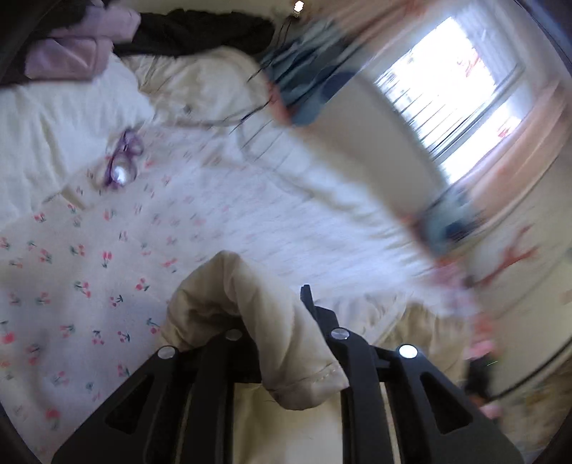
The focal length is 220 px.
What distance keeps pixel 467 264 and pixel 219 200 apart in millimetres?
1912

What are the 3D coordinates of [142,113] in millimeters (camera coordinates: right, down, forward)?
(-276, -239, 299)

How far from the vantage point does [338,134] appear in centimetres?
94.4

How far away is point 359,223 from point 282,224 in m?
0.392

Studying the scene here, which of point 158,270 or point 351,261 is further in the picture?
point 351,261

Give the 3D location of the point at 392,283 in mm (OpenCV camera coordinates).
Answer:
(327, 139, 618)

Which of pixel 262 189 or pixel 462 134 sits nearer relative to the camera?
pixel 262 189

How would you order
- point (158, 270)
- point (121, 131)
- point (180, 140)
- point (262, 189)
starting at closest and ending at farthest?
point (158, 270) < point (121, 131) < point (180, 140) < point (262, 189)

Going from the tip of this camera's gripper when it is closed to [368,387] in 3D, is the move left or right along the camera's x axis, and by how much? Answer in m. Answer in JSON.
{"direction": "right", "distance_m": 0.024}

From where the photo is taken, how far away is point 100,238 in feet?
0.513

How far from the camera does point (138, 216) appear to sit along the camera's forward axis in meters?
0.215

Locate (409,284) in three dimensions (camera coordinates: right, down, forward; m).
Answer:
(0.464, 0.173, 0.729)

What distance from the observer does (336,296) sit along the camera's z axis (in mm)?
403

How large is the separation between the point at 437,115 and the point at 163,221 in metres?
1.458

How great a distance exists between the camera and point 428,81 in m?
0.813

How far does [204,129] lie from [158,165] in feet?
0.745

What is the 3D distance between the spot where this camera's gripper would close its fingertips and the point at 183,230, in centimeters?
19.5

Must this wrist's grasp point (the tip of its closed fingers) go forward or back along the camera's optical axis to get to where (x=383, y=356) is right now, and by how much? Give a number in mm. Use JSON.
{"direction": "back", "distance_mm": 60}

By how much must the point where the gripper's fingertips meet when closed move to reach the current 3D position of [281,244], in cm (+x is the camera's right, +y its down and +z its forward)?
(-1.0, -2.5, 27.5)

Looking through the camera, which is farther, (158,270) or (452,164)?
(452,164)

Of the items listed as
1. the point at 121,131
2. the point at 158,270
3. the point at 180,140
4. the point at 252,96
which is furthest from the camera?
the point at 252,96

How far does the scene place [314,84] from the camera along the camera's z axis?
27.93 inches

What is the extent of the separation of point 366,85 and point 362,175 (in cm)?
45.3

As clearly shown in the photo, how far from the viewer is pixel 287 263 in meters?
0.379

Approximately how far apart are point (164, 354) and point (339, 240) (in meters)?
0.546

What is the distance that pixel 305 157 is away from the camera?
2.331 feet

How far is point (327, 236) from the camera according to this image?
547 mm
